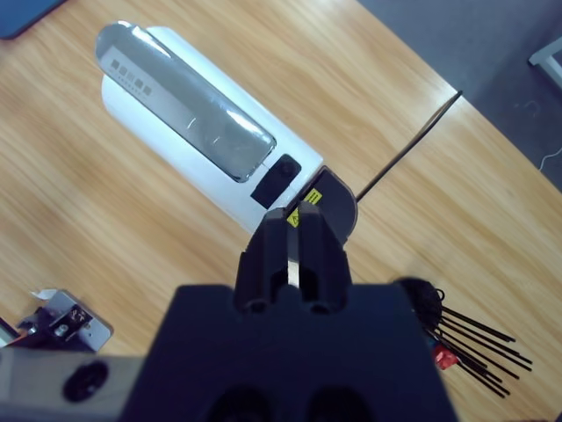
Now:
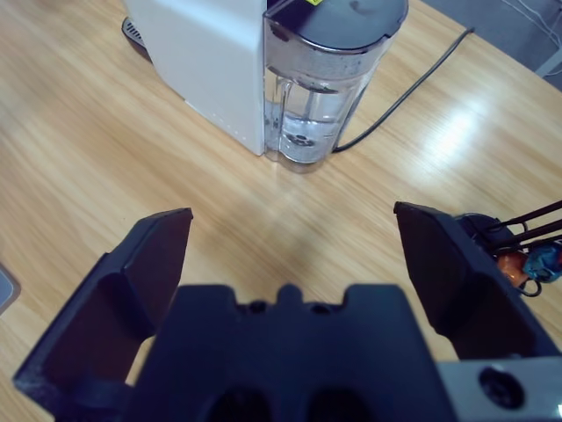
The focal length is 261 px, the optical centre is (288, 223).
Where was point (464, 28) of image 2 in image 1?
[451, 90]
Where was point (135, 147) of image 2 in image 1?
[170, 227]
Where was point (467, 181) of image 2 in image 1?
[413, 249]
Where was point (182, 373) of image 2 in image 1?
on the gripper
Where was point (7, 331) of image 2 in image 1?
[109, 354]
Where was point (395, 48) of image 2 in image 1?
[380, 121]
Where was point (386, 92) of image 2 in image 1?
[365, 170]
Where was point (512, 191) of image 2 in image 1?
[447, 256]
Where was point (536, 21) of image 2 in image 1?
out of view
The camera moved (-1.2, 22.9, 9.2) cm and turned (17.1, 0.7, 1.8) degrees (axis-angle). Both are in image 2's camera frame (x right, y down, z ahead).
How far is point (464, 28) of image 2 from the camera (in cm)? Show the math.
In image 1: (451, 90)
Lens distortion: small
Without the rotation = (451, 90) rotated by (-17.1, -0.7, -1.8) degrees = (428, 174)
Shift in y = 174 - 28 = 146 px
Pixels from centre = 174 - 223 = -49 px
Depth = (focal length · move down - pixels from centre · move ahead) / shift = (261 · 22.9 - (-49) · 9.2) / 146 = (5976.9 - (-450.8)) / 146 = 6427.7 / 146 = 44.0 cm
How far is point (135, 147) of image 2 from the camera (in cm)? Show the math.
In image 1: (170, 227)
Lens distortion: small
Without the rotation = (170, 227) rotated by (-17.1, -0.7, -1.8) degrees = (161, 312)
Shift in y = 312 - 147 = 165 px
Pixels from centre = 312 - 223 = 89 px
Depth = (focal length · move down - pixels from centre · move ahead) / shift = (261 · 22.9 - 89 · 9.2) / 165 = (5976.9 - 818.8) / 165 = 5158.1 / 165 = 31.3 cm
